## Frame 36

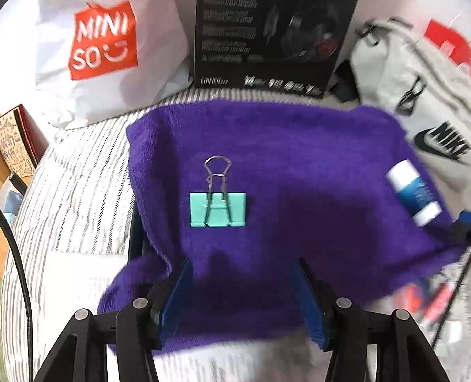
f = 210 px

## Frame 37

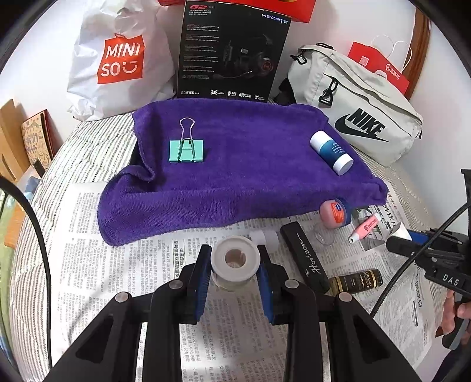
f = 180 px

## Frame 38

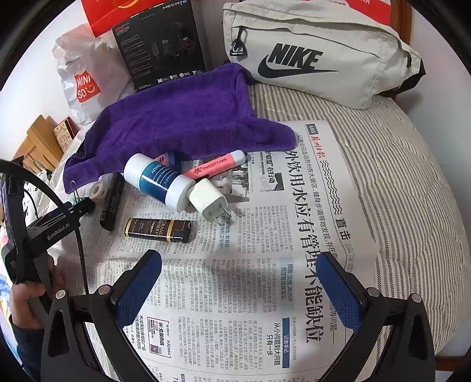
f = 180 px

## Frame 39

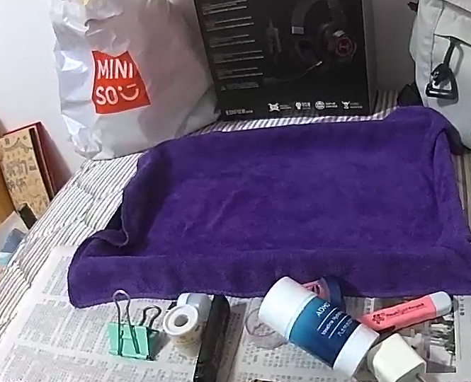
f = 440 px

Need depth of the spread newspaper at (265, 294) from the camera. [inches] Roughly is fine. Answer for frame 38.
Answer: 5in from the camera.
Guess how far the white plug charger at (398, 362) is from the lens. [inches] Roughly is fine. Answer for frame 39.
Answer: Its depth is about 9in.
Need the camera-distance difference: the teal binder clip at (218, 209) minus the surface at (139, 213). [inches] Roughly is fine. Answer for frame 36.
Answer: About 1in further away.
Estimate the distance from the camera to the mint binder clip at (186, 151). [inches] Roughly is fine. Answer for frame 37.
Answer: Around 8in.
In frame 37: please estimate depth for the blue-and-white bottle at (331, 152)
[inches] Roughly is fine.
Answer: It's roughly 10in from the lens.
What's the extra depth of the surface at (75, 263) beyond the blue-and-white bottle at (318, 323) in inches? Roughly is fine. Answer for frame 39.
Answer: The surface at (75, 263) is farther by 6in.
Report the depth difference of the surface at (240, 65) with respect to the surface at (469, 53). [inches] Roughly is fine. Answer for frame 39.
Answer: Roughly 8in farther from the camera.
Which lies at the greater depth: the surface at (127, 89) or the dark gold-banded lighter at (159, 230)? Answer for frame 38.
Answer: The surface at (127, 89) is further away.
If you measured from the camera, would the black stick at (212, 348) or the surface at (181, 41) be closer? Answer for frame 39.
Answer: The black stick at (212, 348) is closer.
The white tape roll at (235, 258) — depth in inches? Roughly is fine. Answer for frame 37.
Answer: Roughly 4in from the viewpoint.
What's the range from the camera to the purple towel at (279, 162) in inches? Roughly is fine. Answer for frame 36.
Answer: I'd estimate 8in.
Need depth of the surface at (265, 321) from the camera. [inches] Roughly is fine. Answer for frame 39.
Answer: The surface at (265, 321) sits about 11in away.
